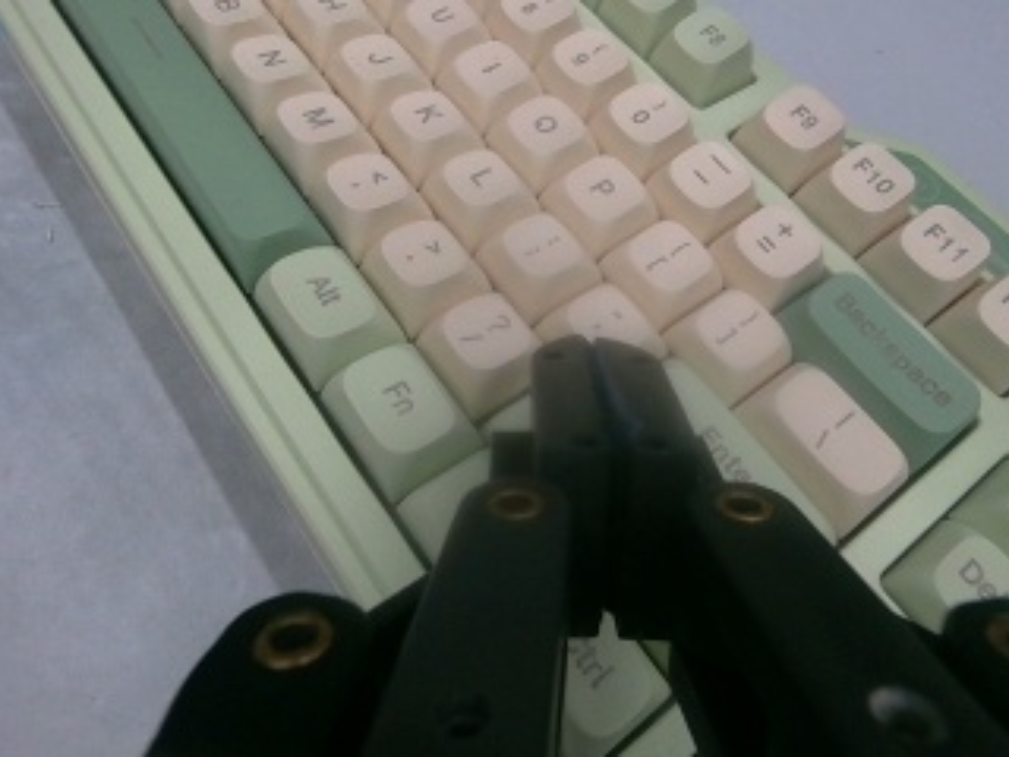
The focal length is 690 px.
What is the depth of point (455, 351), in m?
0.111
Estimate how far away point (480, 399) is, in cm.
11.0
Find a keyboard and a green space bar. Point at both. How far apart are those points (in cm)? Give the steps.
Keyboard: at (427, 184), depth ≈ 13.1 cm
Green space bar: at (260, 225), depth ≈ 11.8 cm
Offset in the image plane ≈ 2.9 cm
Depth offset = 13.1 - 11.8 = 1.3 cm
Straight-line distance = sqrt(offset in the image plane^2 + depth offset^2) = sqrt(2.9^2 + 1.3^2) = 3.2 cm
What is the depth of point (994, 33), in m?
0.243
